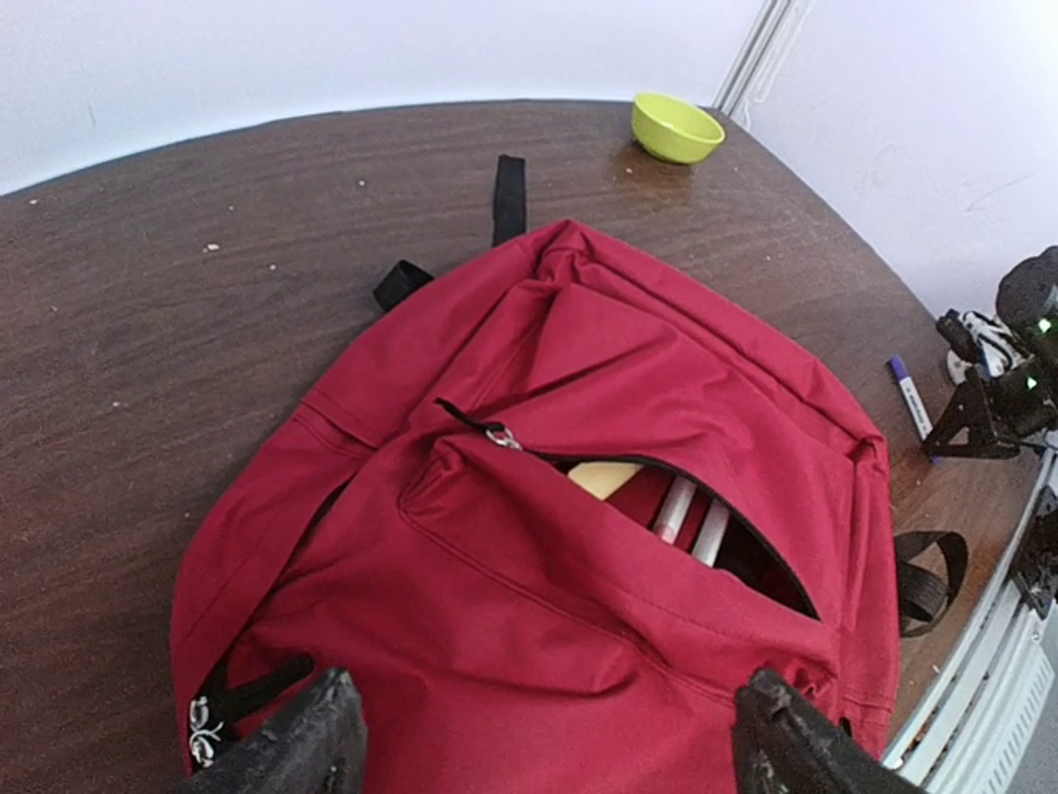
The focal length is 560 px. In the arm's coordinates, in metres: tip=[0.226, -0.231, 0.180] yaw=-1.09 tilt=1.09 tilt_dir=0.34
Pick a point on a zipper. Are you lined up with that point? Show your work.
Zipper: at (493, 430)
Where the gripper would land if lowered vertically: (467, 734)
Error right in the image ≈ 0.001 m
Error up in the image ≈ 0.128 m
Image right, in the arm's axes = (cos(yaw), sin(yaw)) = (cos(-1.09), sin(-1.09)) = (0.462, -0.887)
Image up, in the arm's axes = (-sin(yaw), cos(yaw)) = (0.887, 0.462)
Move = error right × image right + error up × image up = 0.001 × (0.462, -0.887) + 0.128 × (0.887, 0.462) = (0.114, 0.058) m
Goal = tip + move = (0.226, -0.231) + (0.114, 0.058) = (0.340, -0.173) m
Distance to move = √(0.114² + 0.058²) = 0.128 m
Lined up (within 0.02 m)? 0.128 ≥ 0.02, so no
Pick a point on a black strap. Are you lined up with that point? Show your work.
Black strap: at (923, 591)
Where the gripper would land if lowered vertically: (467, 734)
Error right in the image ≈ 0.284 m
Error up in the image ≈ 0.072 m
Image right, in the arm's axes = (cos(yaw), sin(yaw)) = (cos(-1.09), sin(-1.09)) = (0.462, -0.887)
Image up, in the arm's axes = (-sin(yaw), cos(yaw)) = (0.887, 0.462)
Move = error right × image right + error up × image up = 0.284 × (0.462, -0.887) + 0.072 × (0.887, 0.462) = (0.195, -0.219) m
Goal = tip + move = (0.226, -0.231) + (0.195, -0.219) = (0.421, -0.450) m
Distance to move = √(0.195² + (-0.219)²) = 0.293 m
Lined up (within 0.02 m)? 0.293 ≥ 0.02, so no
